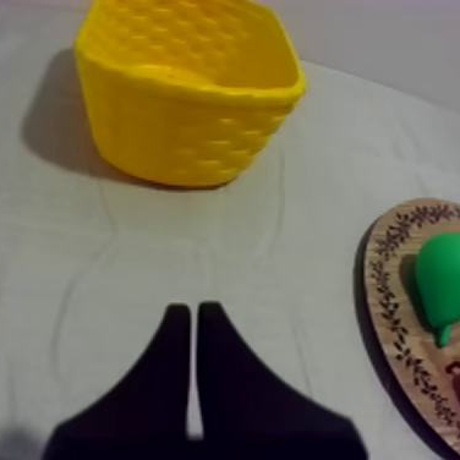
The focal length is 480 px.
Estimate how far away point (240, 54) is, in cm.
51.4
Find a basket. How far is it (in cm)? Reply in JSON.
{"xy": [208, 108], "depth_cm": 34.2}
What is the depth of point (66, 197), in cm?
39.1
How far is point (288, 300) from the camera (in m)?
0.365
